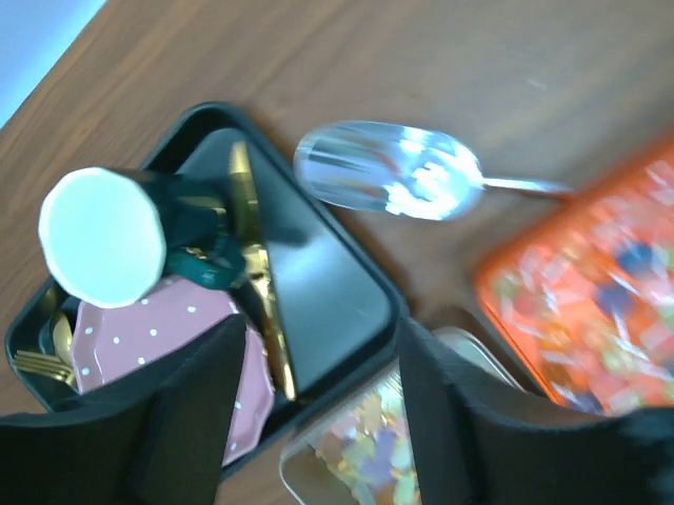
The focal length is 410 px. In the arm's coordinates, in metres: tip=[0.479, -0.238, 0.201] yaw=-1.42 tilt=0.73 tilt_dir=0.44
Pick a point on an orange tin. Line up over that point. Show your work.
Orange tin: at (576, 294)
Going straight down, the gripper lands at: (386, 254)
Gap right in the picture ≈ 0.136 m
Gap up in the picture ≈ -0.022 m
Picture right, in the arm's axes = (cos(yaw), sin(yaw)) = (cos(-1.42), sin(-1.42)) = (0.150, -0.989)
Picture up, in the arm's axes = (-sin(yaw), cos(yaw)) = (0.989, 0.150)
Move = gap right × picture right + gap up × picture up = 0.136 × (0.150, -0.989) + (-0.022) × (0.989, 0.150) = (-0.001, -0.138) m
Target = tip + move = (0.479, -0.238) + (-0.001, -0.138) = (0.478, -0.376) m
Length of the move = √((-0.001)² + (-0.138)²) = 0.138 m
Lined up to begin with (within 0.02 m)? 0.138 ≥ 0.02, so no
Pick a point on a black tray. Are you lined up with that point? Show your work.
Black tray: at (342, 309)
Going straight down, the gripper lands at: (386, 254)
Gap right in the picture ≈ -0.035 m
Gap up in the picture ≈ -0.047 m
Picture right, in the arm's axes = (cos(yaw), sin(yaw)) = (cos(-1.42), sin(-1.42)) = (0.150, -0.989)
Picture up, in the arm's axes = (-sin(yaw), cos(yaw)) = (0.989, 0.150)
Move = gap right × picture right + gap up × picture up = -0.035 × (0.150, -0.989) + (-0.047) × (0.989, 0.150) = (-0.052, 0.028) m
Target = tip + move = (0.479, -0.238) + (-0.052, 0.028) = (0.427, -0.210) m
Length of the move = √((-0.052)² + 0.028²) = 0.059 m
Lined up (within 0.02 m)? 0.059 ≥ 0.02, so no
